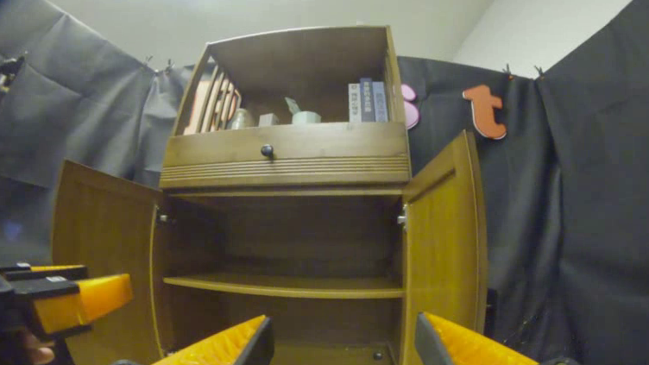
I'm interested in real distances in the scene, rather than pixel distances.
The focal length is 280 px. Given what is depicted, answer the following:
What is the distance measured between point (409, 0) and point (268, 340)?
8.303ft

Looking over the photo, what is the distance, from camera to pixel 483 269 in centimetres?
20.7

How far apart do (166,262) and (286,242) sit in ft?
1.221

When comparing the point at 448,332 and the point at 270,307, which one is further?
the point at 270,307

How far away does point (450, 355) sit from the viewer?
90 mm

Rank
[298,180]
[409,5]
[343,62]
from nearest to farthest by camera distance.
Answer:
[298,180]
[343,62]
[409,5]

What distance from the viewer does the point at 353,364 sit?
0.609 meters

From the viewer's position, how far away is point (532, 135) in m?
0.910

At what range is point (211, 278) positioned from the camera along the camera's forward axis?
0.589 meters

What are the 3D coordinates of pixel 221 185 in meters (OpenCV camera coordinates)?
(-0.219, 0.003, 0.557)

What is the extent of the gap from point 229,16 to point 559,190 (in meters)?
2.608

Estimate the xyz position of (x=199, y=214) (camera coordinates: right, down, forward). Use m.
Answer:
(-0.349, 0.094, 0.710)

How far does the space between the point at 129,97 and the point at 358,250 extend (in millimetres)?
1150

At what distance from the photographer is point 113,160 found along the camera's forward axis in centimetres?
79.8

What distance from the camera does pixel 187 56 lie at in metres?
2.238

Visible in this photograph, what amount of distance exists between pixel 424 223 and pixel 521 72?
1.552 metres

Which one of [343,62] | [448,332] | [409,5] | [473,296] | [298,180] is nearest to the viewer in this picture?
[448,332]

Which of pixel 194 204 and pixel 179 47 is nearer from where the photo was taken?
pixel 194 204

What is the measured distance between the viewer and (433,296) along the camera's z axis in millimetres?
324

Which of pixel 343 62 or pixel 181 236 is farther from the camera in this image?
pixel 343 62

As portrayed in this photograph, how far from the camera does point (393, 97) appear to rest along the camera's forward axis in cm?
67.9

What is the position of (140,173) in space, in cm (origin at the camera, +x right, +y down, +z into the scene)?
(-70.2, -5.7, 88.5)

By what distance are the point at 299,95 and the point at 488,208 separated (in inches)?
34.39
